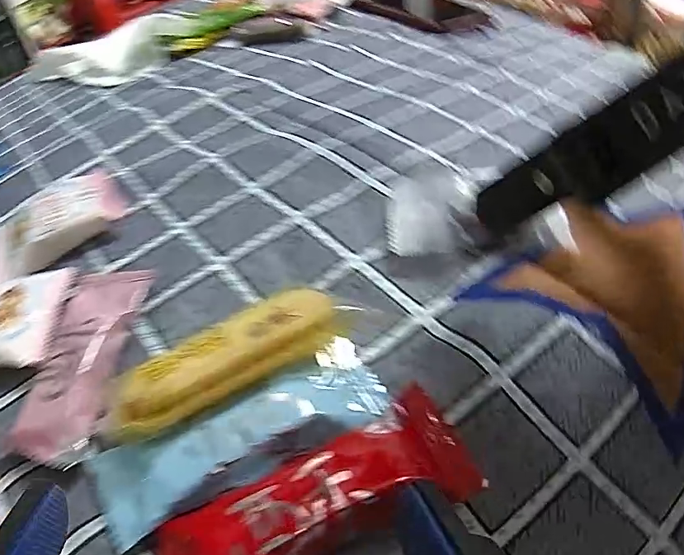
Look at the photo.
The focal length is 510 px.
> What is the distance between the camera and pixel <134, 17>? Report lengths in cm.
About 166.1 centimeters.
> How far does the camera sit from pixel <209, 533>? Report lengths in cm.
About 11.9 centimeters.
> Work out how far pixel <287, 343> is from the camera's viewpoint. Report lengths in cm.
About 16.0 centimeters.
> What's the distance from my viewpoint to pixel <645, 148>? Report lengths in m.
About 0.099 meters.
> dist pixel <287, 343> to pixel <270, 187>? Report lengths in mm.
About 114 millimeters.
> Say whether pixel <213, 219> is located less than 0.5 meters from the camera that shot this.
Yes.
